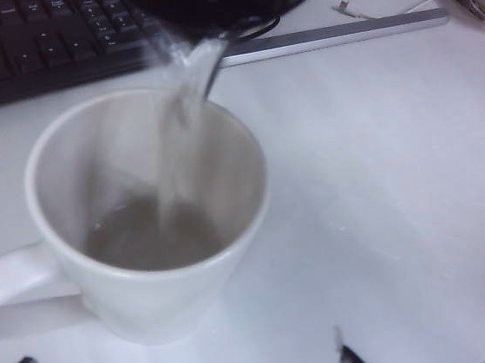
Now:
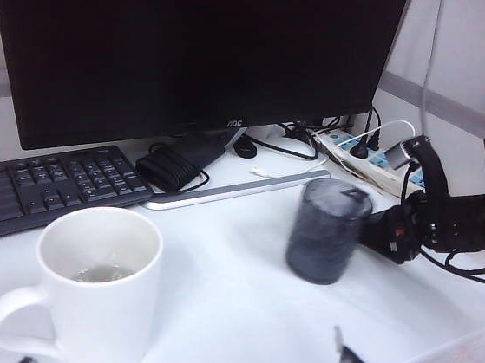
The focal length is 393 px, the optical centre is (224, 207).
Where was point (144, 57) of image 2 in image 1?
out of view
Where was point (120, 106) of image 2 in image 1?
out of view
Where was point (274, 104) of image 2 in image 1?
out of view
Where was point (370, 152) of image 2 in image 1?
out of view
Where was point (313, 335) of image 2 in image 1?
[438, 273]
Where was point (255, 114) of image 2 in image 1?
out of view
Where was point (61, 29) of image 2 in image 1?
out of view
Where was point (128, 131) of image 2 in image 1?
out of view
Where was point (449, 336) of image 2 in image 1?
out of view
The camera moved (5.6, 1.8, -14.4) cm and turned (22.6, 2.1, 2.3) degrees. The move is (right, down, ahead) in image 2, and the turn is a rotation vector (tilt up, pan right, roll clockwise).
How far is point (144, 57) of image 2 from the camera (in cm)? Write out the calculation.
Match in image 1: out of view, so can't triangulate
Estimated depth: about 43.9 cm
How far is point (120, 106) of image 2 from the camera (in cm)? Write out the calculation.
Match in image 1: out of view, so can't triangulate
Estimated depth: about 45.9 cm
